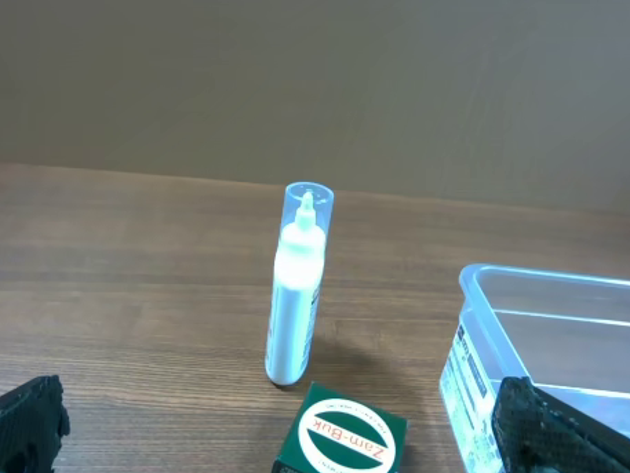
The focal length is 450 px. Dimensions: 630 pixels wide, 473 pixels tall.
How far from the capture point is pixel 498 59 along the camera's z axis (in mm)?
575

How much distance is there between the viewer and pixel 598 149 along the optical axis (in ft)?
2.13

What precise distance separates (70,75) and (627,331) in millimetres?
622

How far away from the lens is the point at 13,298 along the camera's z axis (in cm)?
35.4

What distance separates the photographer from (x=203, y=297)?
392mm

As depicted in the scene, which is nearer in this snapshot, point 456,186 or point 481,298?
point 481,298

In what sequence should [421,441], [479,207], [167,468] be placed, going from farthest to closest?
[479,207] → [421,441] → [167,468]

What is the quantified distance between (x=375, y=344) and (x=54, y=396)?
0.31 m

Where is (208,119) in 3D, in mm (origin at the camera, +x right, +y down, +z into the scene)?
(-139, -153, 579)

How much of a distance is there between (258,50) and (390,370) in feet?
1.32

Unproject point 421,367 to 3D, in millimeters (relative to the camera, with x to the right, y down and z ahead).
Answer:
(83, 103, 357)

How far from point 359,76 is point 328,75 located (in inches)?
1.51

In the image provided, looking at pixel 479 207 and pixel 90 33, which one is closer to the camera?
pixel 90 33

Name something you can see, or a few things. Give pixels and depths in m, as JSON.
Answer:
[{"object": "small spray bottle", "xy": [298, 284], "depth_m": 0.269}, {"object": "green Zam-Buk box", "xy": [342, 440], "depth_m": 0.258}]

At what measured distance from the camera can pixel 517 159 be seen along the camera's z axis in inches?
25.44

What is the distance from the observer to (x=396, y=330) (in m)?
0.39

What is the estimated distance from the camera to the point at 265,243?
0.49 metres

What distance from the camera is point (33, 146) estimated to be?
1.888ft
